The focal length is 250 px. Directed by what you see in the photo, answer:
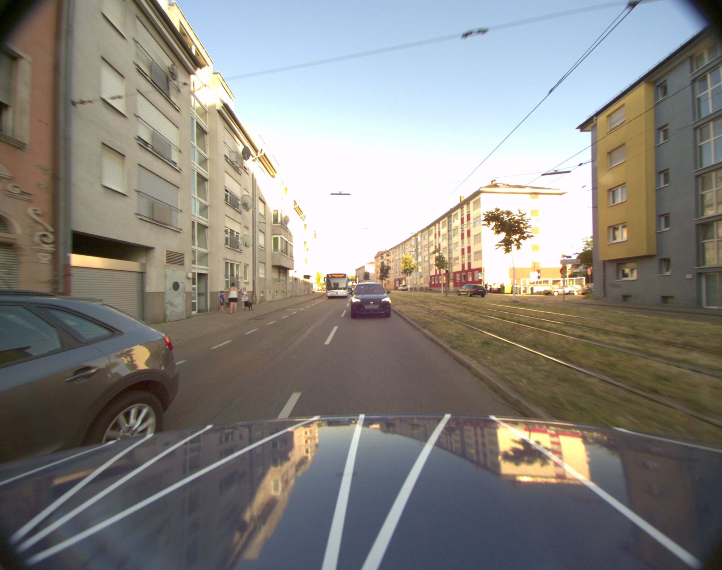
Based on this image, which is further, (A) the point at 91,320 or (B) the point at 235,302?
(B) the point at 235,302

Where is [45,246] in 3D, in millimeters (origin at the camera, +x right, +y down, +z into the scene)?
(-7970, -1045, 6374)

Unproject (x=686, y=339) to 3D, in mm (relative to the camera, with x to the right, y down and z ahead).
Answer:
(8264, 1307, 6470)

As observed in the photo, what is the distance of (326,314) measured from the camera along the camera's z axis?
14158mm

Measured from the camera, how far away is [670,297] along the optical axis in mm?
15594

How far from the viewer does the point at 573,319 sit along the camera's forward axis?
9.91 m

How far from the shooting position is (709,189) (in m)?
14.0

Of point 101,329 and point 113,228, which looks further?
point 113,228

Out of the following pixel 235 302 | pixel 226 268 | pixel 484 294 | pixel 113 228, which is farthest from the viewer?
pixel 484 294

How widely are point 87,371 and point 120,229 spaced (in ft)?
30.8

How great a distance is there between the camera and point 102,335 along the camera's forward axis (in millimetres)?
2147

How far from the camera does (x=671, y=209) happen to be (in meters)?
15.5

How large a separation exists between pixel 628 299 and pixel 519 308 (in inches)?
458

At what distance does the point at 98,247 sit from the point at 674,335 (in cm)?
1916

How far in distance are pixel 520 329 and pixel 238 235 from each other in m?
17.2

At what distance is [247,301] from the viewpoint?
16734 mm

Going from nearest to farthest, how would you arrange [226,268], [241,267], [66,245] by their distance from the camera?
[66,245], [226,268], [241,267]

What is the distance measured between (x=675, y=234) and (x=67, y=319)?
1000 inches

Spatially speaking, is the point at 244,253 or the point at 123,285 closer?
the point at 123,285

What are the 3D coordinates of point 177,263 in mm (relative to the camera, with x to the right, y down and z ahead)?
(-8262, -1063, 11310)

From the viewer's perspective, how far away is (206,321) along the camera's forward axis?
11647 mm

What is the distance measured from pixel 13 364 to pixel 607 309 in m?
23.8

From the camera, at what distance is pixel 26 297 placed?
6.10m
